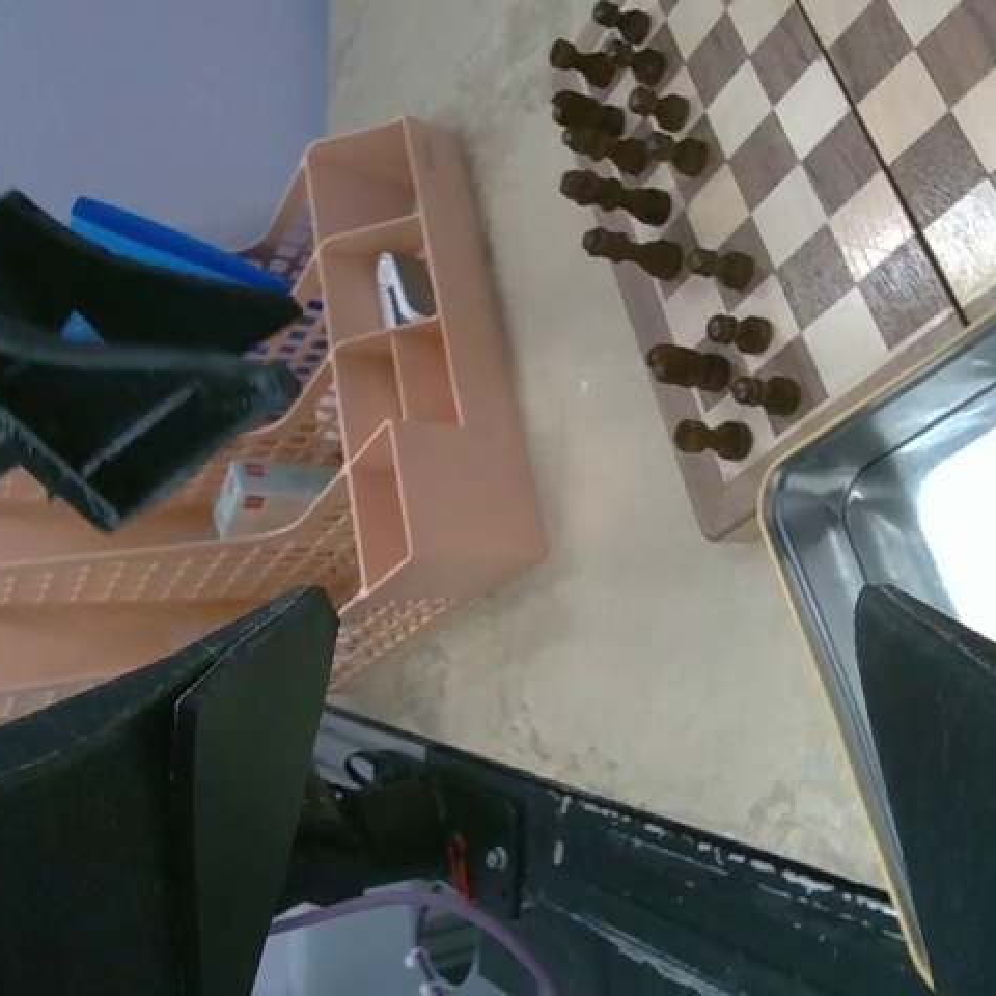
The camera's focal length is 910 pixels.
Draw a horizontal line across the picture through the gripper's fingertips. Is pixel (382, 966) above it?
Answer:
no
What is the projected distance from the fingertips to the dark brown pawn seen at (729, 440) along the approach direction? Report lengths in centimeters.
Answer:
17.3 centimeters
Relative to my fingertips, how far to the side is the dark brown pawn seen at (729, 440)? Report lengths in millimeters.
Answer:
54 millimeters to the right
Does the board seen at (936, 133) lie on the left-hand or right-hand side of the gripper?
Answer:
right
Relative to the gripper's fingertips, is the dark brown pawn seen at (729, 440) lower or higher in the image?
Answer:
higher
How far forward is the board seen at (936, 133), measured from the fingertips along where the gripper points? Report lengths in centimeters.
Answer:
21.3 centimeters
